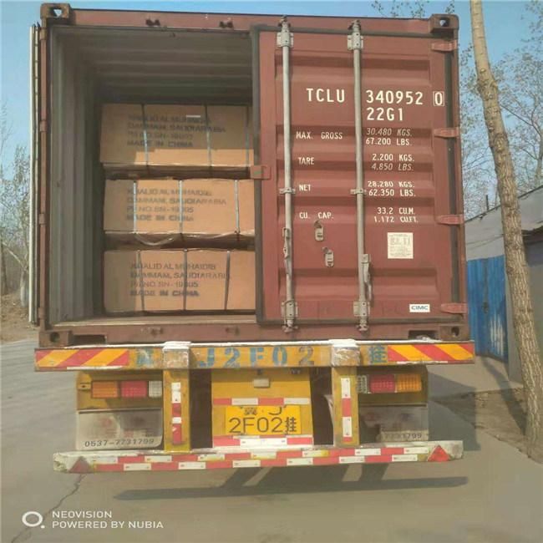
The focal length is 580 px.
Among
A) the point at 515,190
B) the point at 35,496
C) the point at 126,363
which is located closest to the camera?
the point at 126,363

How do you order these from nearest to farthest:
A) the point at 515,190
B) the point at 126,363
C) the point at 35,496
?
the point at 126,363, the point at 35,496, the point at 515,190

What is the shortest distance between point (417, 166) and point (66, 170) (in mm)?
2604

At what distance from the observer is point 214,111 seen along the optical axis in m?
5.14

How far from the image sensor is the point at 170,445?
3.68m

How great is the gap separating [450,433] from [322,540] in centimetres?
309

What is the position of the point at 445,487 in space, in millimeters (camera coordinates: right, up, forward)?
(1350, -1673, 4461)

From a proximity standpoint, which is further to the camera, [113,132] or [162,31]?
[113,132]

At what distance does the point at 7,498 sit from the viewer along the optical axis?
436cm

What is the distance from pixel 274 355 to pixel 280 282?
1.79ft

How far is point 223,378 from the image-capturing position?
3920 millimetres

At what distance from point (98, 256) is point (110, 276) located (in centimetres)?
28

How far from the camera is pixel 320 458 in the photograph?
12.0 ft

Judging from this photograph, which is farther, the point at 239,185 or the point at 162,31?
the point at 239,185

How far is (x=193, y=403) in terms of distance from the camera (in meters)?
4.29

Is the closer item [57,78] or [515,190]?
[57,78]

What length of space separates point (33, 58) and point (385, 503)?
12.9ft

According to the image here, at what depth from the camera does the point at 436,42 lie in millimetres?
4152

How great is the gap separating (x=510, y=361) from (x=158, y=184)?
23.2ft

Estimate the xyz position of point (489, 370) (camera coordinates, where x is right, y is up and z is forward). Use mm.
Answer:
(3957, -1800, 10469)

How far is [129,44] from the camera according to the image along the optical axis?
14.6 feet

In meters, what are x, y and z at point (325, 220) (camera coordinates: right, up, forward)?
(0.38, 0.36, 4.09)

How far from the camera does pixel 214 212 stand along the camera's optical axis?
16.2 feet
